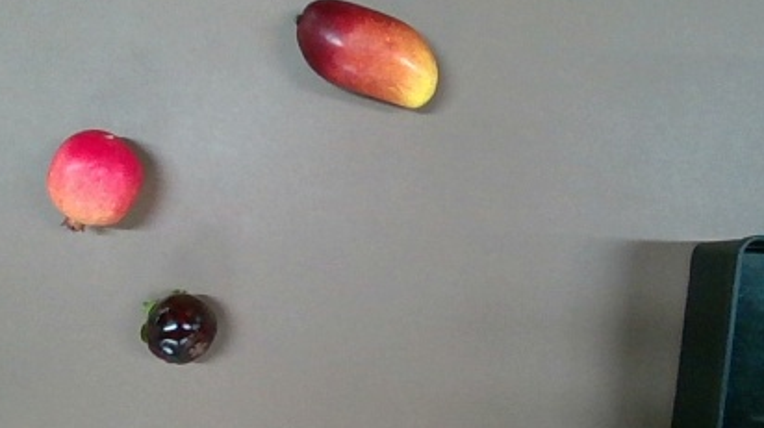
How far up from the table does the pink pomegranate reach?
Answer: 2.7in.
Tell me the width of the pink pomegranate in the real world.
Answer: 2.8in.
